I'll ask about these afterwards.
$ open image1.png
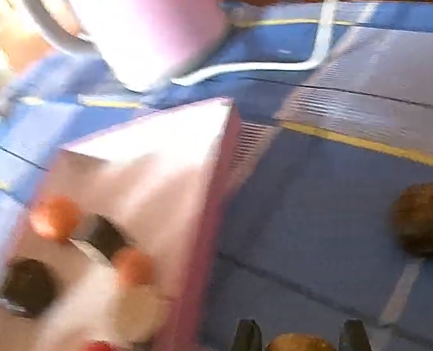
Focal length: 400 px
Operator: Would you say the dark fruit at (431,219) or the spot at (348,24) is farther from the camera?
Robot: the spot at (348,24)
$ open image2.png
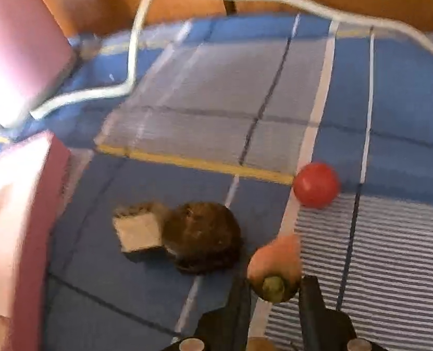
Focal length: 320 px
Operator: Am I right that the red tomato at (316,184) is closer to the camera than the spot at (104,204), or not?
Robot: yes
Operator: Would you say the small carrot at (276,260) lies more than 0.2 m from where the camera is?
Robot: no
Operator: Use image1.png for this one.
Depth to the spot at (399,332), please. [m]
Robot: approx. 0.158 m
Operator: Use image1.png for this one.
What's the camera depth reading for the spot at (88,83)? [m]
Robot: approx. 0.584 m
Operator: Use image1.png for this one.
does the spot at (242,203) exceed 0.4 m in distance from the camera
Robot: no
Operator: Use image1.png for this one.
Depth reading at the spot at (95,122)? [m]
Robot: approx. 0.457 m
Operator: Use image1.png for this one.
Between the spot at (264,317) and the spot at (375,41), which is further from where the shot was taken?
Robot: the spot at (375,41)
